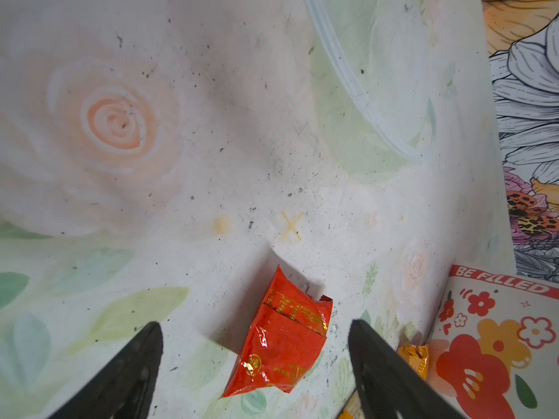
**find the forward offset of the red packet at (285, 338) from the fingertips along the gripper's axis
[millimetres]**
50 mm

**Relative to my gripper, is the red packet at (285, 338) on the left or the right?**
right

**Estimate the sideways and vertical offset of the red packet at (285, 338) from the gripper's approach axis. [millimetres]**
22 mm to the right, 73 mm down

